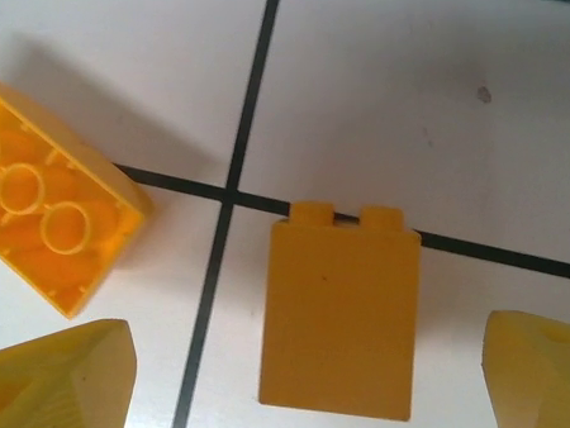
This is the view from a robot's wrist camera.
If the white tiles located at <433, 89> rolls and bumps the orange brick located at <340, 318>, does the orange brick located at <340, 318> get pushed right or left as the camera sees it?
left

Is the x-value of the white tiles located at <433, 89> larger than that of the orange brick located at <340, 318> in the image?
yes

